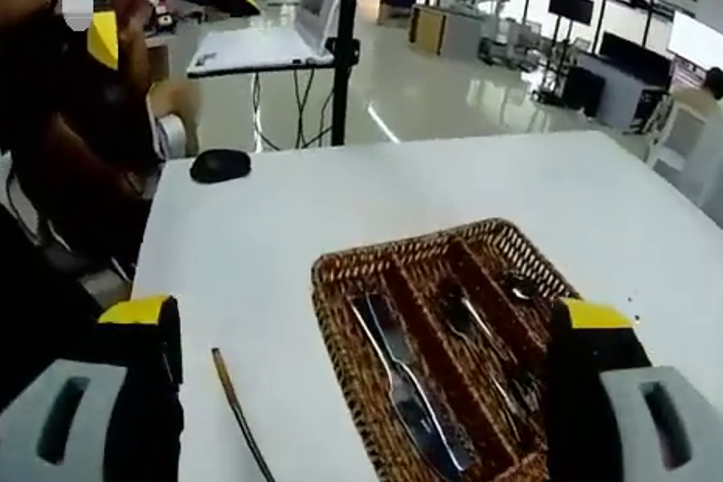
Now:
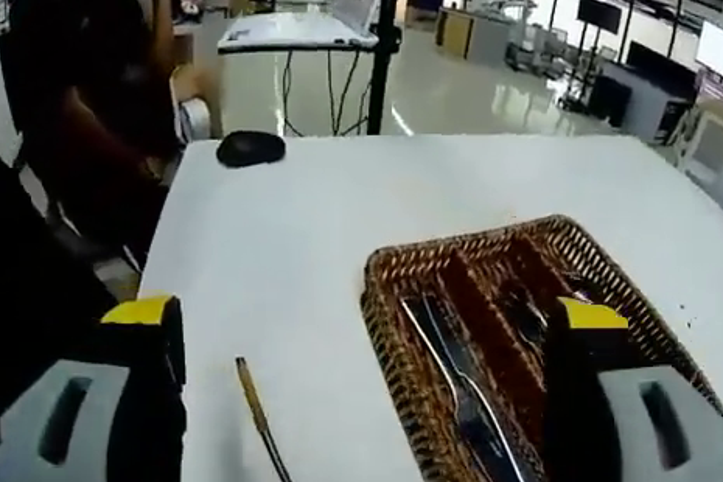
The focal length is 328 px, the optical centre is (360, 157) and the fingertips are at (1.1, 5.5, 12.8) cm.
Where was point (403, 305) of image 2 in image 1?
[349, 302]
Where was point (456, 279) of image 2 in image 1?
[394, 278]
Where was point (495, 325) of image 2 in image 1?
[422, 318]
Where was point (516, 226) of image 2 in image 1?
[451, 230]
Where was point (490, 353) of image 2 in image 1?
[423, 343]
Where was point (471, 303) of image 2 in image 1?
[405, 300]
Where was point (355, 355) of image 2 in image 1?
[305, 343]
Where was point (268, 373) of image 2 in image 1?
[239, 360]
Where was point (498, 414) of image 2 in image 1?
[429, 396]
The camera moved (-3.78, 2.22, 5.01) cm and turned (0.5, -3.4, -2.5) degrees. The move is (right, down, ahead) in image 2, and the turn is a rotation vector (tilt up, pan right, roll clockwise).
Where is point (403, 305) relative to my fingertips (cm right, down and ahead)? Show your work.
In image 1: (349, 302)
Lens distortion: too large to triangulate
Estimated depth: about 26.9 cm
Right of the camera: about 3.8 cm
Down from the camera: about 13.2 cm
Offset = (right, down, depth) - fingertips = (3.8, 13.2, 26.9) - (1.1, 5.5, 12.8) = (2.7, 7.7, 14.1) cm
Between the fingers? no
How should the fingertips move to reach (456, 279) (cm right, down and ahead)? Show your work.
In image 1: (394, 278)
Lens distortion: too large to triangulate
Estimated depth: about 27.2 cm
Right of the camera: about 8.6 cm
Down from the camera: about 11.0 cm
Offset = (right, down, depth) - fingertips = (8.6, 11.0, 27.2) - (1.1, 5.5, 12.8) = (7.5, 5.5, 14.4) cm
Between the fingers? no
